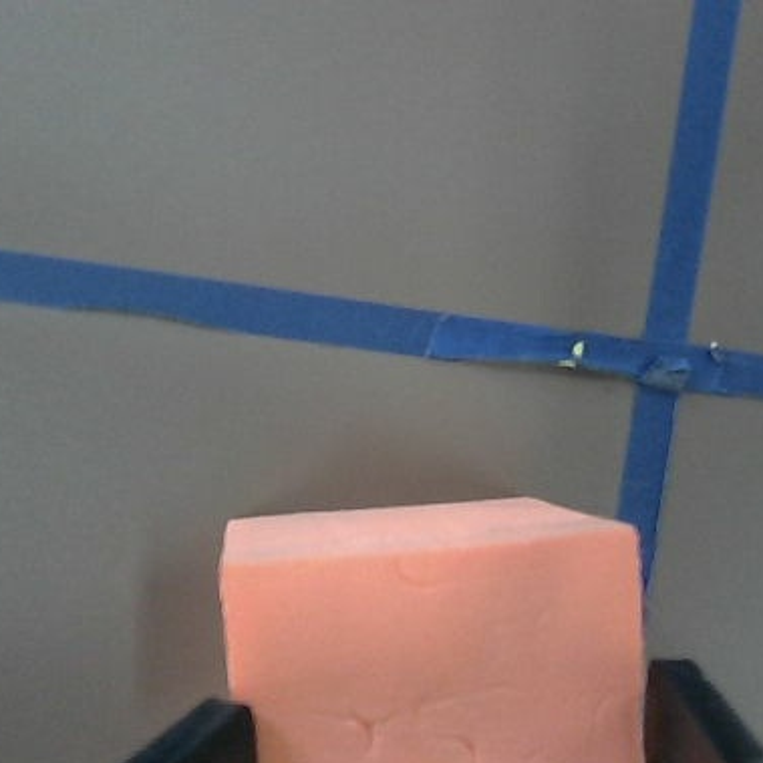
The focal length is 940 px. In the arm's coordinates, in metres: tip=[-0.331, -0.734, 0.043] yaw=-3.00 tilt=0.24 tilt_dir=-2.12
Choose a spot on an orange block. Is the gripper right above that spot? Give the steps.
Orange block: at (437, 725)
Going straight down, the gripper lands at: (440, 708)
Gap right in the image ~ -0.004 m
Gap up in the image ~ 0.003 m
Image right, in the arm's axes = (cos(yaw), sin(yaw)) = (cos(-3.00), sin(-3.00)) = (-0.990, -0.141)
Image up, in the arm's axes = (-sin(yaw), cos(yaw)) = (0.141, -0.990)
Move = gap right * image right + gap up * image up = -0.004 * (-0.990, -0.141) + 0.003 * (0.141, -0.990) = (0.004, -0.002) m
Goal = tip + move = (-0.331, -0.734) + (0.004, -0.002) = (-0.327, -0.736) m
Length of the move = sqrt(0.004**2 + (-0.002)**2) = 0.004 m
Lined up (within 0.02 m)? 0.004 < 0.02, so yes
